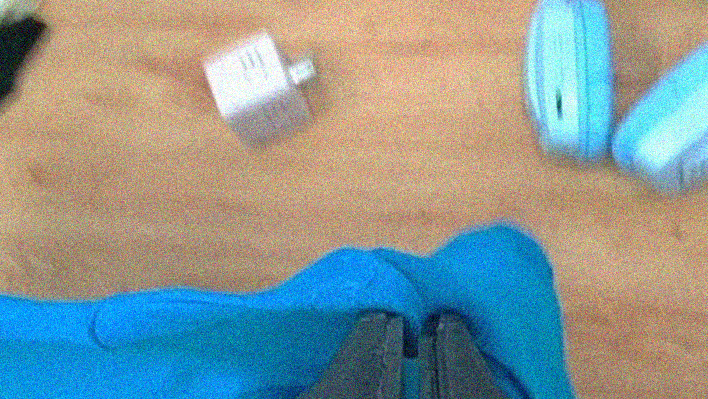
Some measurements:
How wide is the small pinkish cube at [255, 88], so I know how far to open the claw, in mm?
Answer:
81
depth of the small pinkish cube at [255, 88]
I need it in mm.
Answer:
659
